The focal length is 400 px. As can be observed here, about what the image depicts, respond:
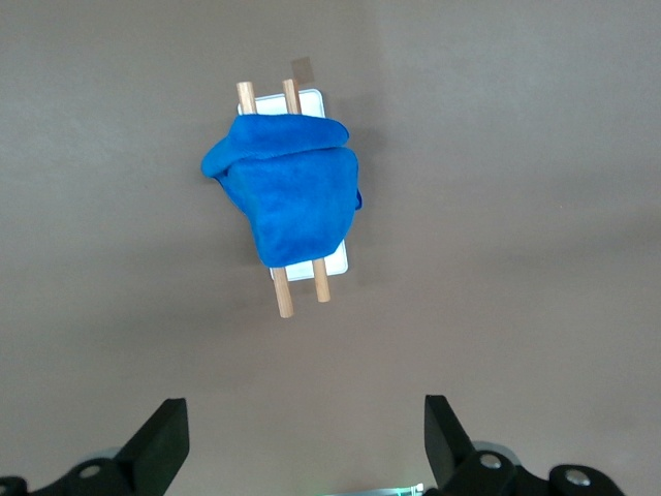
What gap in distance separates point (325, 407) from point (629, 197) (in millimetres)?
521

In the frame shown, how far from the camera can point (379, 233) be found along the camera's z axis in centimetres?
54.4

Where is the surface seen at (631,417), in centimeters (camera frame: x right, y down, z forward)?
(46.3, 25.7, 61.7)

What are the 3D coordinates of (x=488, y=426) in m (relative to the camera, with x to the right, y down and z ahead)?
(0.240, 0.270, 0.619)

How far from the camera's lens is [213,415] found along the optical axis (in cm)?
60.7

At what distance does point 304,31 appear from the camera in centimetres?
48.4

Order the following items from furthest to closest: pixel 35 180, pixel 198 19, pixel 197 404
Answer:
pixel 197 404
pixel 35 180
pixel 198 19

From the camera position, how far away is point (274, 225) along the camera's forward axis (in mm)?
402

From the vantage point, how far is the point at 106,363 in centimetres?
58.3

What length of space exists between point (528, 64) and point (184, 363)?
61.7 centimetres

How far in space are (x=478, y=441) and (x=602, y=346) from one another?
0.236 m

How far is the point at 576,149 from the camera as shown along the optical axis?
0.522 metres

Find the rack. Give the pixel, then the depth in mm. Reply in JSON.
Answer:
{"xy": [282, 292], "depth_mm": 428}

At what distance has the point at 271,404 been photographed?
1.982 feet

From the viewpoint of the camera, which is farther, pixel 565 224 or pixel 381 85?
pixel 565 224

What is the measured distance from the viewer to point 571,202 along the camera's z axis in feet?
1.763

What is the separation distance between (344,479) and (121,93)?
647 mm

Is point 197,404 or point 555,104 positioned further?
point 197,404

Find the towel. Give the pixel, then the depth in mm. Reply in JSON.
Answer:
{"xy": [294, 191], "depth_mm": 401}
